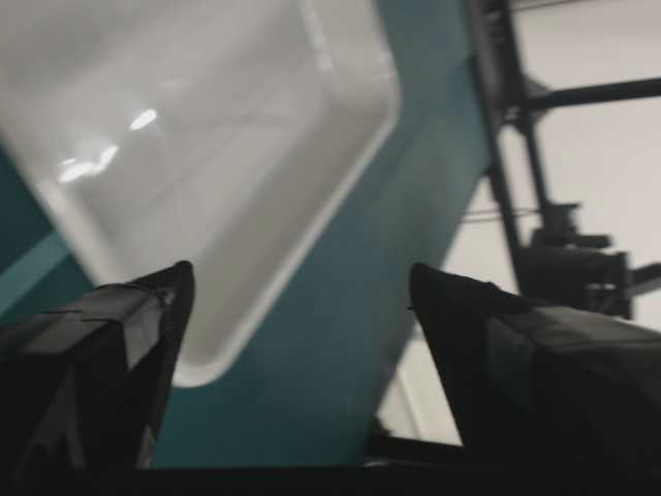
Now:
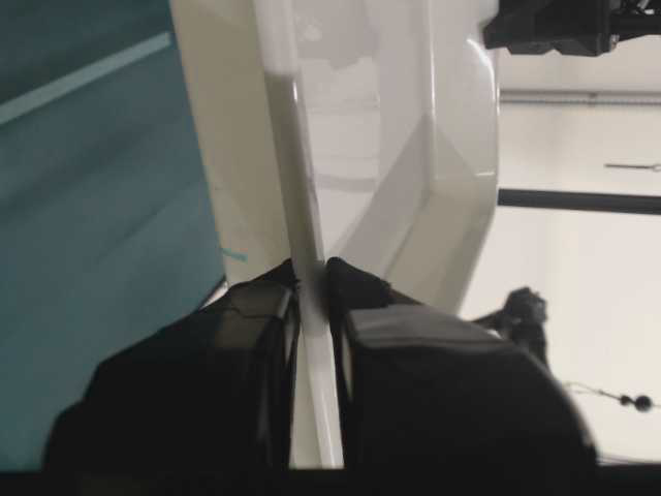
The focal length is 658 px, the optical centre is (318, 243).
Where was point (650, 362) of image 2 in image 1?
out of view
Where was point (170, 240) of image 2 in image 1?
[442, 165]
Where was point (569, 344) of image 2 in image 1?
out of view
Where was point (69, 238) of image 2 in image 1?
[371, 167]
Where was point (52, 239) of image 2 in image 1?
hidden
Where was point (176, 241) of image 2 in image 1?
[445, 166]
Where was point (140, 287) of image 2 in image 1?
[424, 218]
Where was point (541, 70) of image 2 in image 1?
out of view
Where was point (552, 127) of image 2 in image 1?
out of view
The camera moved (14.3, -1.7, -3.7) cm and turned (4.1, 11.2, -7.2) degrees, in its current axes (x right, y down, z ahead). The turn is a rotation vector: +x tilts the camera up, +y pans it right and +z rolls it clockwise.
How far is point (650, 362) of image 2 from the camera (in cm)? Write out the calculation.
Same point in image 1: out of view, so can't triangulate
Estimated depth ≈ 127.5 cm
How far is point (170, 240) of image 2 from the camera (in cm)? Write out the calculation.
Same point in image 1: (442, 165)
Lens distortion: small
Without the rotation = (442, 165) rotated by (-4.1, -11.2, 7.2) degrees = (318, 221)
Parallax in x = 318 − 170 = 148 px
Pixels from centre = 318 − 318 = 0 px
Depth = (focal length × move right − pixels from centre × move ahead) / parallax = (658 × 14.3 − 0 × (-3.7)) / 148 = (9409.4 − 0) / 148 = 9409.4 / 148 = 63.6 cm
